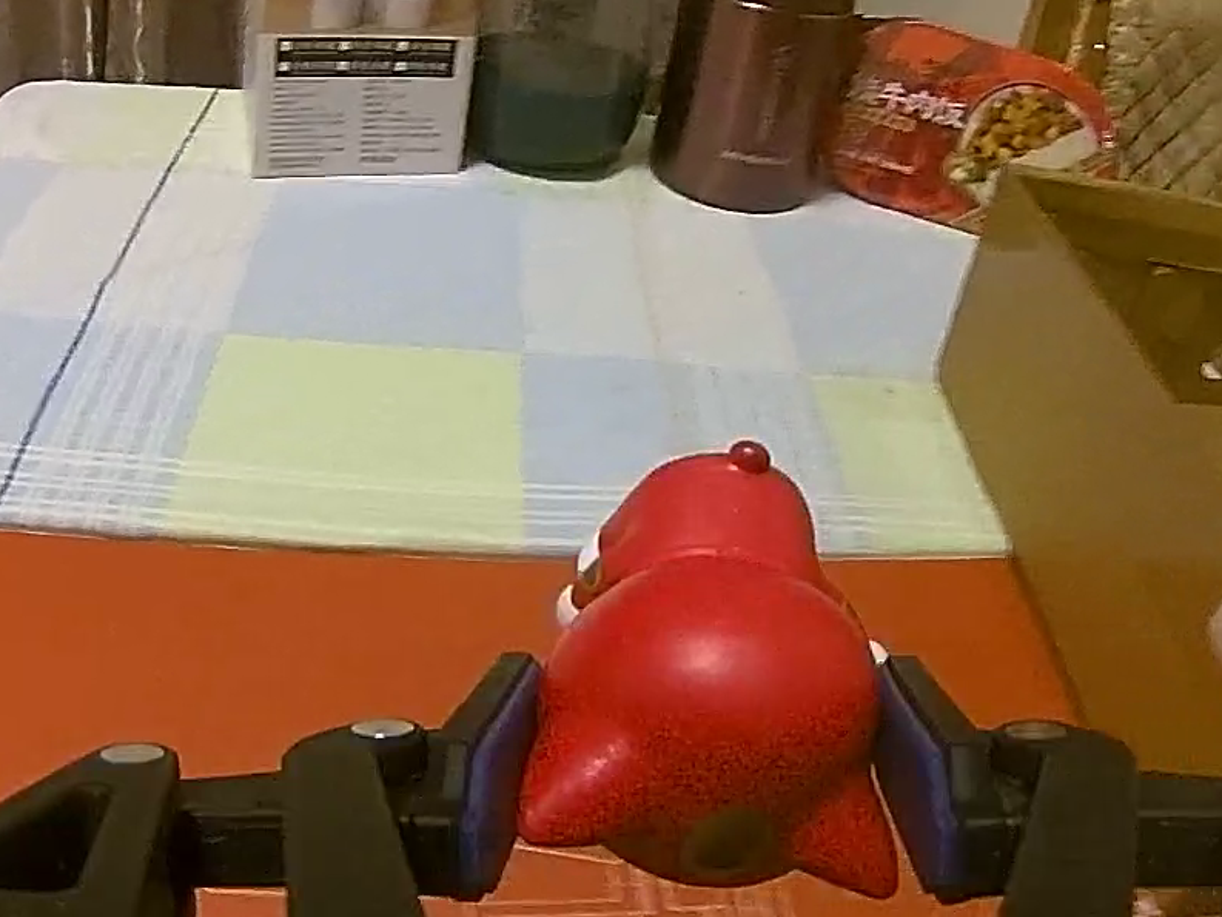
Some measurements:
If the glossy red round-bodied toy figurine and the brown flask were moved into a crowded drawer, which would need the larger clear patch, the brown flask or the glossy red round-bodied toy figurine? the brown flask
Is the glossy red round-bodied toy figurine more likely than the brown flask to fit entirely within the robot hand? yes
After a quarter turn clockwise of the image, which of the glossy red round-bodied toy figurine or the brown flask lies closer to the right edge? the brown flask
